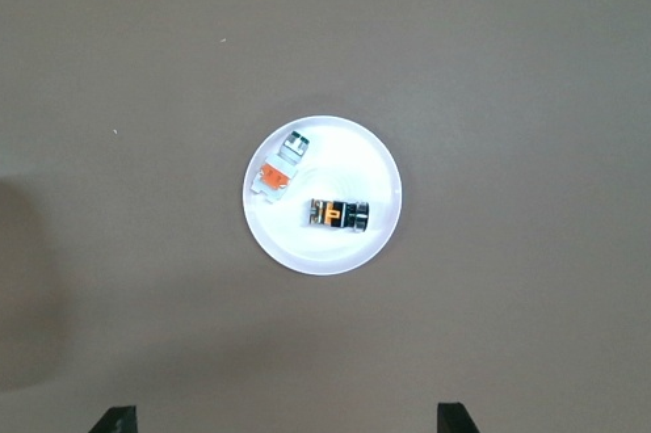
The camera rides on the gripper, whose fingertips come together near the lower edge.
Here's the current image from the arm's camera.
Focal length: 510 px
(1) How far forward must the end effector still travel before its fingertips come level with the orange switch?
A: 0.682 m
B: 0.420 m
C: 0.259 m
Solution: B
(2) how far left-right is the small white plate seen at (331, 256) relative to the hand
A: left 0.028 m
B: right 0.028 m
Solution: B
(3) Along the approach vector, what's the offset from the TCP to the small white plate?
A: 0.936 m
B: 0.444 m
C: 4.158 m
D: 1.973 m
Solution: B
(4) In the gripper's frame, what's the up/down move from the current aim to the orange switch?
A: down 0.028 m
B: up 0.028 m
Solution: B
(5) Say whether the arm needs to shift left or right to align with the orange switch.
A: right
B: left
Solution: A
